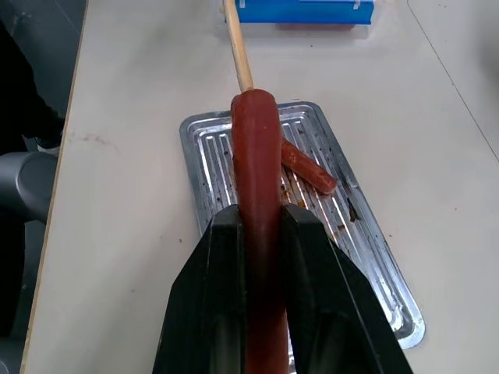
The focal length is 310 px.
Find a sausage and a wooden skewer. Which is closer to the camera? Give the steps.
Sausage: at (295, 159), depth ≈ 26.2 cm
Wooden skewer: at (246, 74), depth ≈ 12.8 cm
Comparison: 12.8 < 26.2
Answer: wooden skewer
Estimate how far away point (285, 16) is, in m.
0.33
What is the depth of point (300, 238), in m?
0.07
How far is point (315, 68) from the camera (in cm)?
33.9
